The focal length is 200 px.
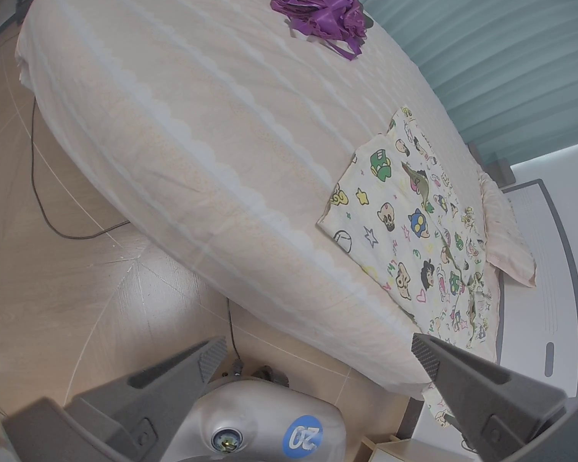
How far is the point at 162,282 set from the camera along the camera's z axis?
18.48 inches

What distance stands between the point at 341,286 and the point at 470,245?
0.487m

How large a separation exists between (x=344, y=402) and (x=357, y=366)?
1.584ft

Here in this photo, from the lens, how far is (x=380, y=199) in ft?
0.787

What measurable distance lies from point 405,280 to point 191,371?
0.821 feet

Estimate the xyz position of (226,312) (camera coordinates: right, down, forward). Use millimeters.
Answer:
(-180, 224, 519)

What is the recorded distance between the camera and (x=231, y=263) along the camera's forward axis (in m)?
0.187

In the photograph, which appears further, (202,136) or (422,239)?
(422,239)

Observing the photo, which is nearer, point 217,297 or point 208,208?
point 208,208

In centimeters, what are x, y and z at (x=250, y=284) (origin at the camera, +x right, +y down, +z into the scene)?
(-4.1, 5.4, 19.9)

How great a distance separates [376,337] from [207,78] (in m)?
0.347

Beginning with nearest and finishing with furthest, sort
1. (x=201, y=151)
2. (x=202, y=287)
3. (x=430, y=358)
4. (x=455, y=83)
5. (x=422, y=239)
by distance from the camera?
(x=430, y=358), (x=201, y=151), (x=422, y=239), (x=202, y=287), (x=455, y=83)

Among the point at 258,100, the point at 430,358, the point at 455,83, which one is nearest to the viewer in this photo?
the point at 430,358

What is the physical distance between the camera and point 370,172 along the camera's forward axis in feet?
0.818

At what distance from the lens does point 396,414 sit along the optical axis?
658mm

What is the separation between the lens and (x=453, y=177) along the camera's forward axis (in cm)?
49.5

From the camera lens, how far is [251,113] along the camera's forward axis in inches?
7.05

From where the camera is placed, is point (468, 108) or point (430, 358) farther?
point (468, 108)

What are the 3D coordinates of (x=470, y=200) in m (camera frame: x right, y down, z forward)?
(0.690, -0.131, 0.566)

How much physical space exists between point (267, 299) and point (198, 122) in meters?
0.185

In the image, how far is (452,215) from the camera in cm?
39.0

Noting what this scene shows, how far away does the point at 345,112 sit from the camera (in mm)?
258

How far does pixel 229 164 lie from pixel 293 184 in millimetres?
60
